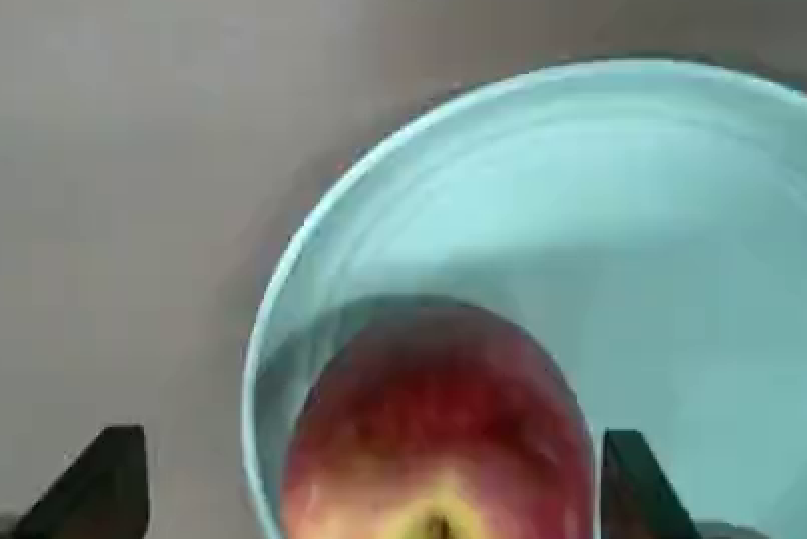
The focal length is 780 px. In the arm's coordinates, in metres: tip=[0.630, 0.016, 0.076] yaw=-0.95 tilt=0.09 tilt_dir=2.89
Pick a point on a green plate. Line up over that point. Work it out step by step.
Green plate: at (735, 279)
Where the gripper would land: (383, 425)
Offset right in the picture ≈ 0.092 m
Offset up in the picture ≈ 0.013 m
Picture right, in the arm's axes = (cos(yaw), sin(yaw)) = (cos(-0.95), sin(-0.95)) = (0.582, -0.813)
Picture up, in the arm's axes = (-sin(yaw), cos(yaw)) = (0.813, 0.582)
Move = offset right · picture right + offset up · picture up = 0.092 · (0.582, -0.813) + 0.013 · (0.813, 0.582) = (0.064, -0.067) m
Goal = tip + move = (0.630, 0.016) + (0.064, -0.067) = (0.694, -0.051) m
Length of the move = √(0.064² + (-0.067)²) = 0.093 m
Lined up before moving (within 0.02 m)? 0.093 ≥ 0.02, so no
